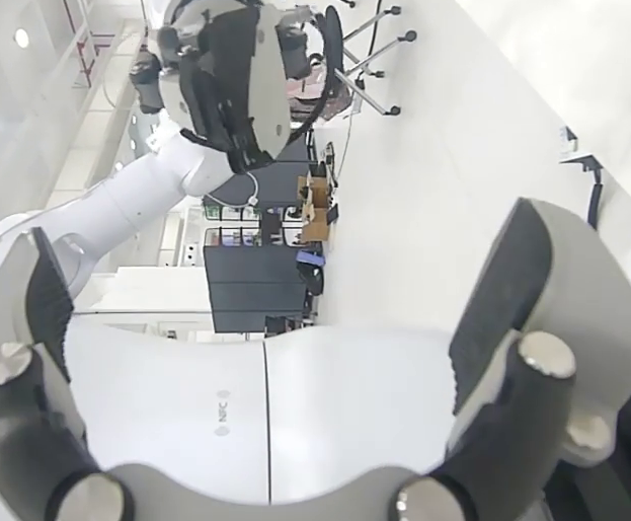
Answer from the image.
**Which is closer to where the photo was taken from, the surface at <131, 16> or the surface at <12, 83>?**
the surface at <12, 83>

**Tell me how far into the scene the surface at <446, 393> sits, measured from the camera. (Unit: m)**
0.46 metres

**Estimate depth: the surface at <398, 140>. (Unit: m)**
2.78 metres

